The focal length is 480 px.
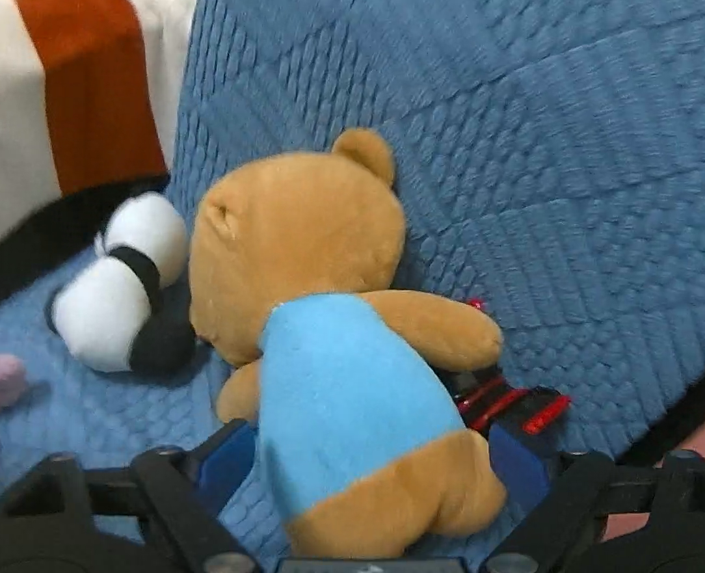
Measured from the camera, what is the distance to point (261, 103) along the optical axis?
270 mm

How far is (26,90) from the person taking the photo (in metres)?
0.232

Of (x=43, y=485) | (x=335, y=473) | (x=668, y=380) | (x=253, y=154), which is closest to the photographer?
(x=43, y=485)

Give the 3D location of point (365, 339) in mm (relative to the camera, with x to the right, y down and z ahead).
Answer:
(5, 20, 176)

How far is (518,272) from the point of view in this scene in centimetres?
23.3

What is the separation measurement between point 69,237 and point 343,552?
280mm

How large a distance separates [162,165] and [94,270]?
0.495 feet

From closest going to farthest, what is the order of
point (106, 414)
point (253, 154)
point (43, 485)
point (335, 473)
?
point (43, 485) < point (335, 473) < point (106, 414) < point (253, 154)

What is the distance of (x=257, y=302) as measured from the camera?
19.9 centimetres

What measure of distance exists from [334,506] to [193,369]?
139mm

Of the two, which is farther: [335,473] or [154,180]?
[154,180]

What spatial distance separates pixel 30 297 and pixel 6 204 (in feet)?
0.209

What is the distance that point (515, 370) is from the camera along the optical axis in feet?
0.834

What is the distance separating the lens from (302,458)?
0.516ft

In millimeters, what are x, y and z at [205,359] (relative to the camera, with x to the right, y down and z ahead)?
(-84, 41, 260)

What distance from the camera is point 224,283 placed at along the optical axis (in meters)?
0.207

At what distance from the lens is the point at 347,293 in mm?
201

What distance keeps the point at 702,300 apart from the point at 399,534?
16.2 centimetres

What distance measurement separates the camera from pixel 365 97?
9.27 inches

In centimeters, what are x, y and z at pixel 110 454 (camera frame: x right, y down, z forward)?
(-12.1, 8.2, 20.5)

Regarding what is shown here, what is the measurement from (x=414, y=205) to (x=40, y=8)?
0.287 meters

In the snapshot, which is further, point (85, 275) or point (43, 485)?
point (85, 275)

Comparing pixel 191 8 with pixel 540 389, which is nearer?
pixel 540 389
